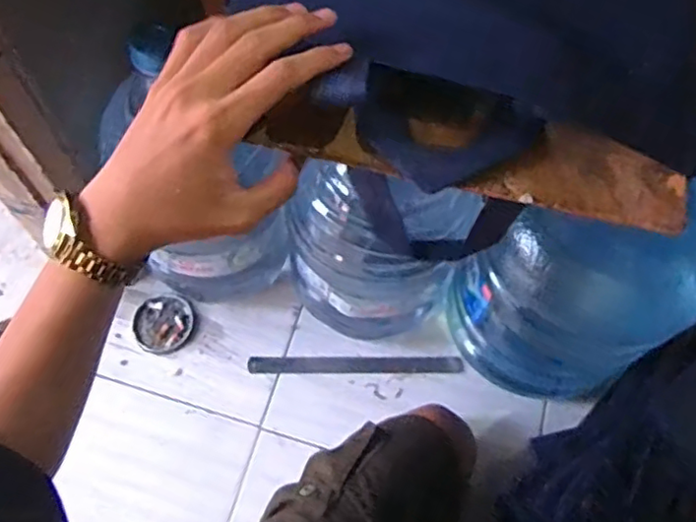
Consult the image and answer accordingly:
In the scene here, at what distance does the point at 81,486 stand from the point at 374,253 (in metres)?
0.52

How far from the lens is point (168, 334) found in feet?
3.20

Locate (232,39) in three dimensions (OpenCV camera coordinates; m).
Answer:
(-0.063, -0.121, 0.334)

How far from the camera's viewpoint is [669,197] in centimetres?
35.7

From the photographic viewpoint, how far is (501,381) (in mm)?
953

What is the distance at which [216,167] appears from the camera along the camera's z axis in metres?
0.33

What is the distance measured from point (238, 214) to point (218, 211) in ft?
0.04

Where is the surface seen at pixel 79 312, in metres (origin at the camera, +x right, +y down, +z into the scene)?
(-0.161, 0.031, 0.363)

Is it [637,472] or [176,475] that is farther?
[176,475]

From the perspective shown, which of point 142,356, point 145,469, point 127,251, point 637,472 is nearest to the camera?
point 127,251

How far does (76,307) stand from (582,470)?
544mm

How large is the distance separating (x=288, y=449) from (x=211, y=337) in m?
0.22

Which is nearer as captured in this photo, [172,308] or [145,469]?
[145,469]

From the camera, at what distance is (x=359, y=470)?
2.349 ft

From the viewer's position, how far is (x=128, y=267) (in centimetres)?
35.8

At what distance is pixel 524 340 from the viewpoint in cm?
83.4

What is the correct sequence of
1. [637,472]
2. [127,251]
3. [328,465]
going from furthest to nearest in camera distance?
[328,465], [637,472], [127,251]

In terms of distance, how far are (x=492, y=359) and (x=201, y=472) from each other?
456 millimetres

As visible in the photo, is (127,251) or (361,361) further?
(361,361)

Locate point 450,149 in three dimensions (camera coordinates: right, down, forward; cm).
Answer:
(6.1, -6.7, 37.2)

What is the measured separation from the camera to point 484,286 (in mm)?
787

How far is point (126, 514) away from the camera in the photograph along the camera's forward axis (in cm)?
84.3

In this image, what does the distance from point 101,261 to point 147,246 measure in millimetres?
26
